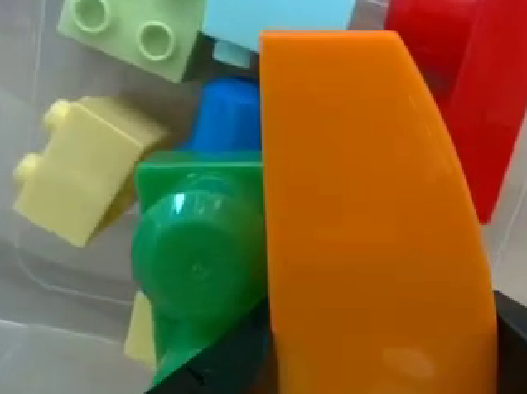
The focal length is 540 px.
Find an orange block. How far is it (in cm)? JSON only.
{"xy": [377, 269], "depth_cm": 8.6}
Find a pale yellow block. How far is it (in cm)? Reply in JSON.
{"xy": [78, 168], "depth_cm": 13.2}
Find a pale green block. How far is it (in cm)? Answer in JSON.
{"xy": [138, 7], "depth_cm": 13.1}
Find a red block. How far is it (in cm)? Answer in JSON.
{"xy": [488, 60], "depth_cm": 13.2}
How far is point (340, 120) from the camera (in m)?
0.086
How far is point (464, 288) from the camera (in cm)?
8.8
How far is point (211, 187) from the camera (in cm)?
10.8
